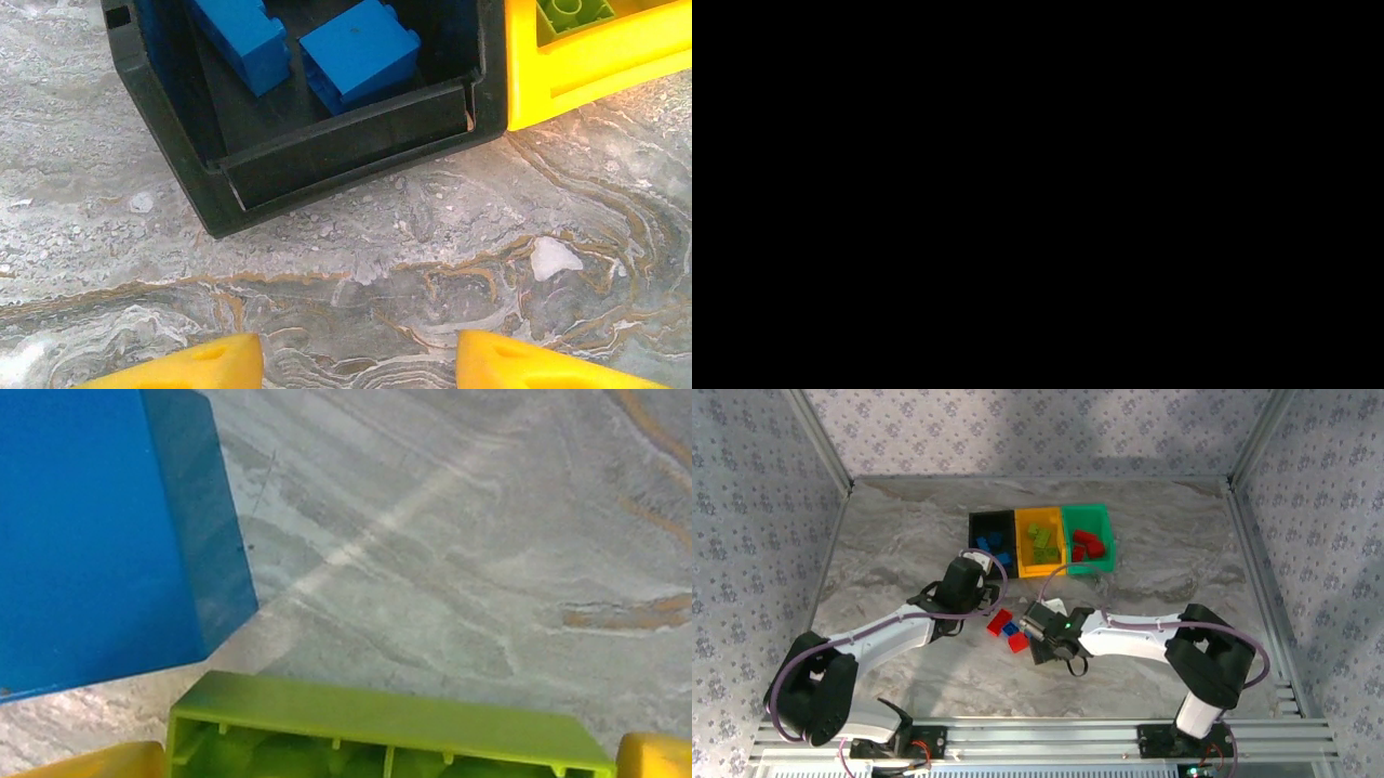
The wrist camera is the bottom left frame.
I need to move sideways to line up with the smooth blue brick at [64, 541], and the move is 40 mm to the left.
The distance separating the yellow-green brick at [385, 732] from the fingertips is 11 mm.
